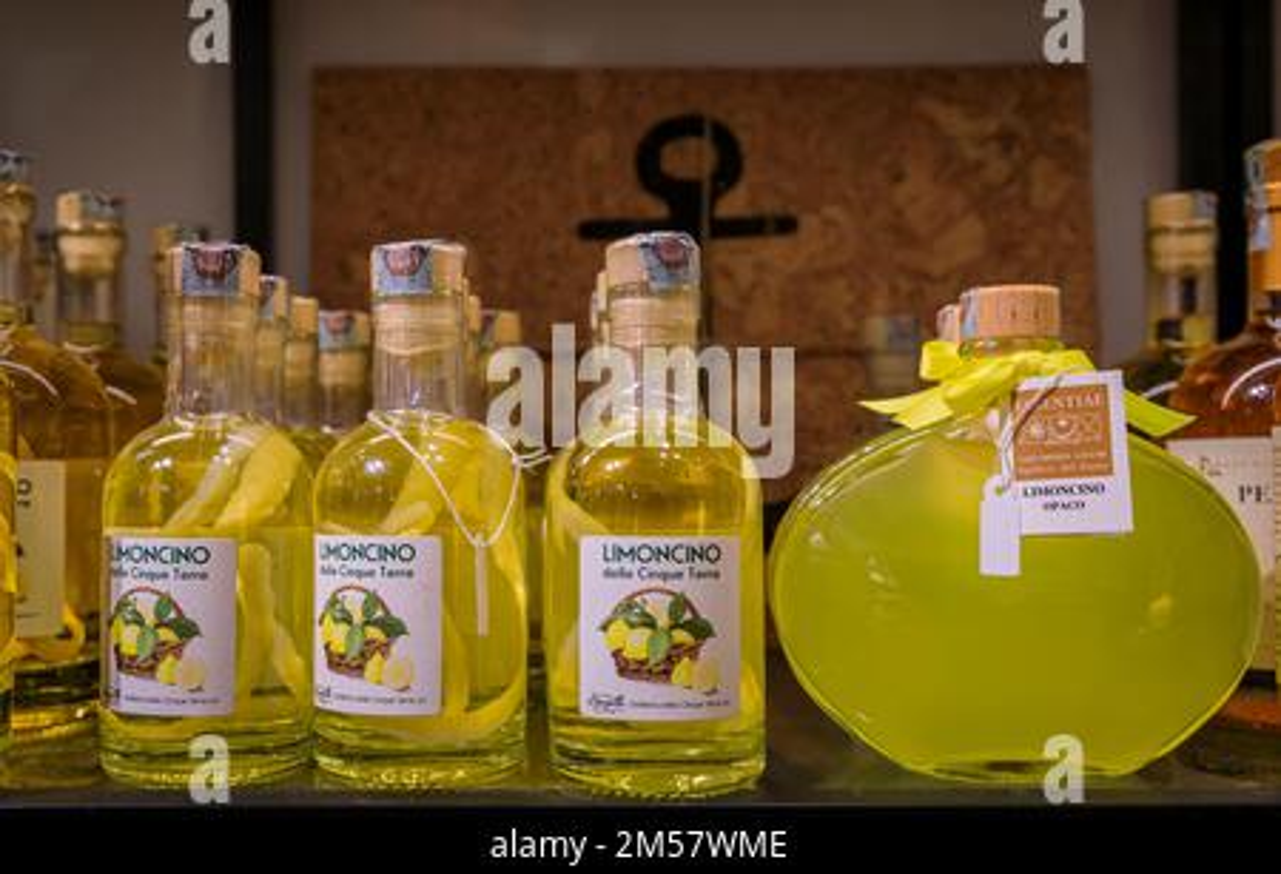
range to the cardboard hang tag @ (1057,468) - 84 centimetres
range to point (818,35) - 120 centimetres
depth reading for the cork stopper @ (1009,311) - 84 centimetres
